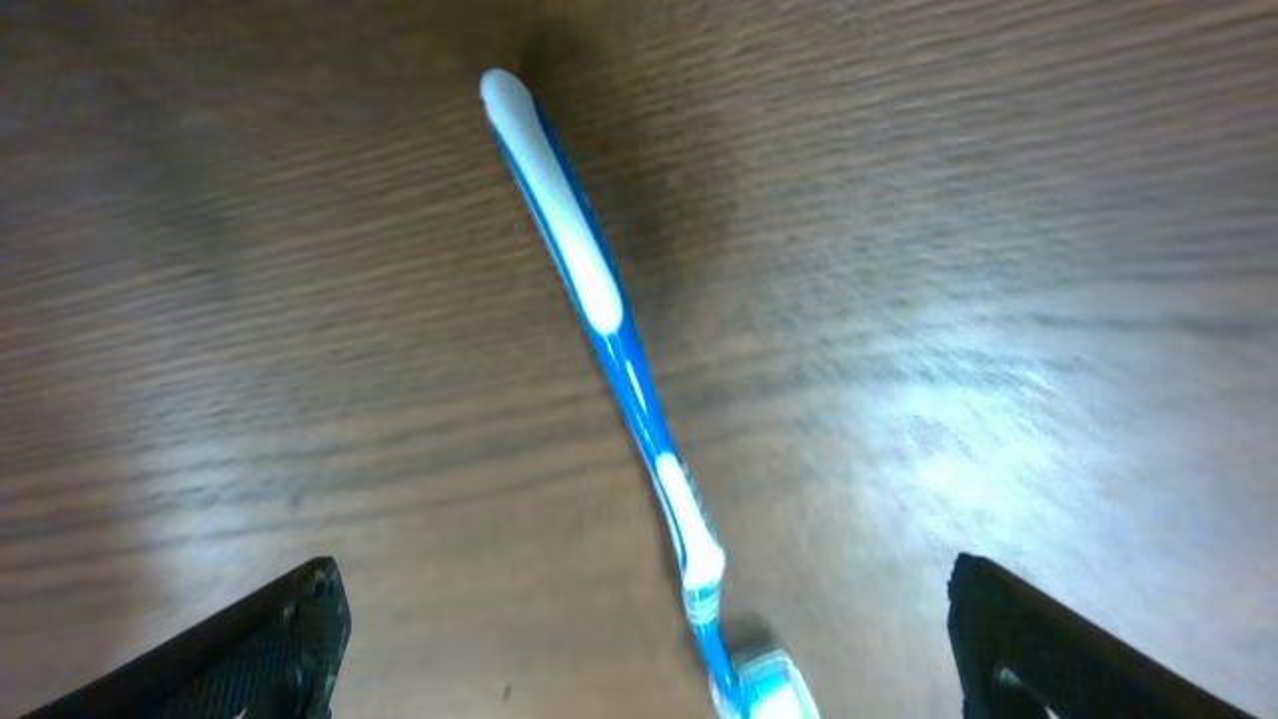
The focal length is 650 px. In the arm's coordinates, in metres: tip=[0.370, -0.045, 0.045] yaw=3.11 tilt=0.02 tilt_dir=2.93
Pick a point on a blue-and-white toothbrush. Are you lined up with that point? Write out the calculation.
Blue-and-white toothbrush: pixel (761, 690)
Spot straight below the gripper: (630, 431)
Offset right in the picture ≈ 0.035 m
Offset up in the picture ≈ -0.080 m
Picture right, in the arm's axes = (cos(yaw), sin(yaw)) = (cos(3.11), sin(3.11)) = (-1.000, 0.032)
Picture up, in the arm's axes = (-sin(yaw), cos(yaw)) = (-0.032, -1.000)
Move = offset right × picture right + offset up × picture up = 0.035 × (-1.000, 0.032) + (-0.080) × (-0.032, -1.000) = (-0.032, 0.081) m
Target = tip + move = (0.370, -0.045) + (-0.032, 0.081) = (0.338, 0.036) m
Length of the move = √((-0.032)² + 0.081²) = 0.087 m
Lined up (within 0.02 m)? 0.087 ≥ 0.02, so no
